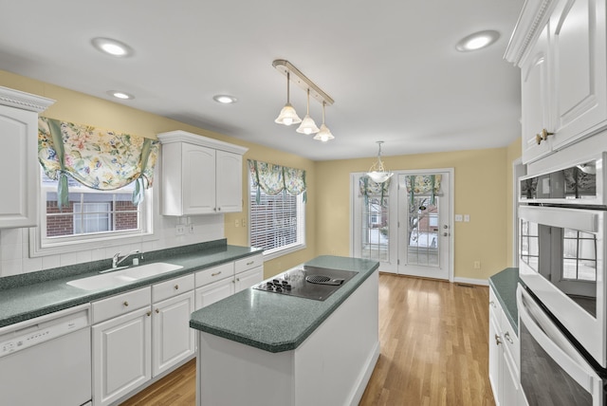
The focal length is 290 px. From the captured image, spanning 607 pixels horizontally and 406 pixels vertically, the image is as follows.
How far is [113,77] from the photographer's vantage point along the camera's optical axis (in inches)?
82.2

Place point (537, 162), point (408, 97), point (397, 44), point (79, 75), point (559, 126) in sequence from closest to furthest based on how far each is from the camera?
point (559, 126) → point (537, 162) → point (397, 44) → point (79, 75) → point (408, 97)

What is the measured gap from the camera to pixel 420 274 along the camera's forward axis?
5.38 m

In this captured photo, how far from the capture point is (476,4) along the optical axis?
1317mm

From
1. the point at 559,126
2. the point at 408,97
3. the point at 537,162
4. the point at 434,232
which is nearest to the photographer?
the point at 559,126

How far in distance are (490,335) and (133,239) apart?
316 cm

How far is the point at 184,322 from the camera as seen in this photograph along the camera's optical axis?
252 centimetres

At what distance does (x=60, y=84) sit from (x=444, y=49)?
2.76 m

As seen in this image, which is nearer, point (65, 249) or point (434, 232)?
point (65, 249)

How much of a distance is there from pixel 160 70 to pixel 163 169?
4.11 ft

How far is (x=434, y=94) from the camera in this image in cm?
240

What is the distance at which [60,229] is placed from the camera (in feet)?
7.61

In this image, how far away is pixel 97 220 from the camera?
102 inches

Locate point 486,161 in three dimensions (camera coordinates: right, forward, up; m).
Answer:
(3.04, 4.80, 0.69)

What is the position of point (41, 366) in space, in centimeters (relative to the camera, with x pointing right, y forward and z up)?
(-152, 167, -95)

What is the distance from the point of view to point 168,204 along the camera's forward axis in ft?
9.77

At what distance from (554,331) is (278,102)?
2.37 meters

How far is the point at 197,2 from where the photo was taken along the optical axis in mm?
1313

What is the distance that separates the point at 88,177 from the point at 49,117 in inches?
20.0

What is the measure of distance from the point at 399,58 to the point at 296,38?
2.23ft

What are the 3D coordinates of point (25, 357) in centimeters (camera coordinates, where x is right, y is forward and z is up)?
(-155, 161, -86)

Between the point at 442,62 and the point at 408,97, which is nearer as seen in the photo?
the point at 442,62

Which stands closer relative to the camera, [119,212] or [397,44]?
[397,44]
